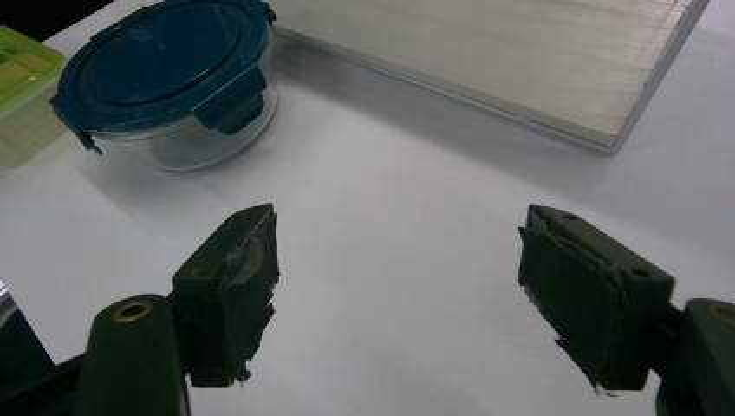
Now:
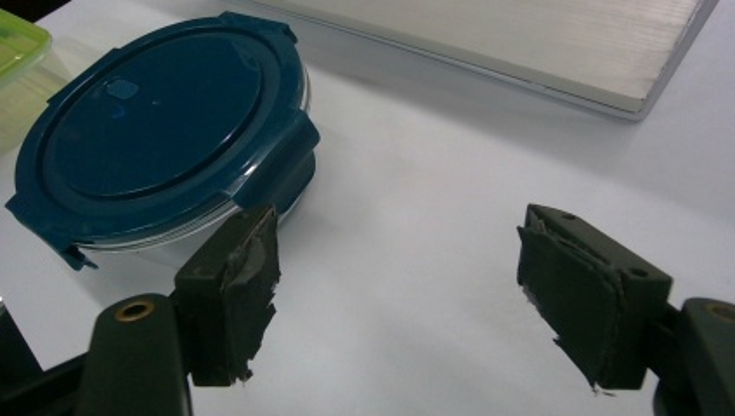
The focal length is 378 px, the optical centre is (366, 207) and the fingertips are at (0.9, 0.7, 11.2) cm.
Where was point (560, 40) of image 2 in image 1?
[544, 79]
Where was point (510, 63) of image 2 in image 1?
[498, 97]
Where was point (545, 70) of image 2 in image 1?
[530, 105]
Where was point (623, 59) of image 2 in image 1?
[598, 99]
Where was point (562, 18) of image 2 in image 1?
[545, 58]
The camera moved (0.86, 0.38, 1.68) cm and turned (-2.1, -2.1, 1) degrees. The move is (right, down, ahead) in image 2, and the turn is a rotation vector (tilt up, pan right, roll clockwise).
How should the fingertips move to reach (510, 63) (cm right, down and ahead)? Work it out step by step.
Same point in image 1: (498, 97)
Lens distortion: small
Corrected for the turn = (498, 97) rotated by (2.1, 2.1, -1) degrees = (513, 78)
Parallax in y = 78 - 63 = 15 px
Pixels from centre = 78 - 207 = -129 px
Depth = (focal length * move down - pixels from centre * move ahead) / parallax = (378 * 0.38 - (-129) * 1.68) / 15 = (143.64 - (-216.72)) / 15 = 360.36 / 15 = 24.0 cm
Right of the camera = (x - centre x) * depth / focal length = (510 - 366) * 24.0 / 378 = 9.1 cm
Down from the camera = (y - centre y) * depth / focal length = (63 - 207) * 24.0 / 378 = -9.1 cm
From the fingertips = (right, down, depth) - fingertips = (9.1, -9.1, 24.0) - (0.9, 0.7, 11.2) = (8.2, -9.8, 12.8) cm
Between the fingers? no
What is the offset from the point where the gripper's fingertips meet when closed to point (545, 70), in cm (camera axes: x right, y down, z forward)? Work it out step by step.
Same point in image 1: (530, 105)
Lens distortion: small
Corrected for the turn = (530, 105) rotated by (2.1, 2.1, -1) degrees = (547, 85)
Parallax in y = 85 - 70 = 15 px
Pixels from centre = 85 - 207 = -122 px
Depth = (focal length * move down - pixels from centre * move ahead) / parallax = (378 * 0.38 - (-122) * 1.68) / 15 = (143.64 - (-204.96)) / 15 = 348.6 / 15 = 23.2 cm
Right of the camera = (x - centre x) * depth / focal length = (545 - 366) * 23.2 / 378 = 11.0 cm
Down from the camera = (y - centre y) * depth / focal length = (70 - 207) * 23.2 / 378 = -8.4 cm
From the fingertips = (right, down, depth) - fingertips = (11.0, -8.4, 23.2) - (0.9, 0.7, 11.2) = (10.1, -9.1, 12.0) cm
Between the fingers? no
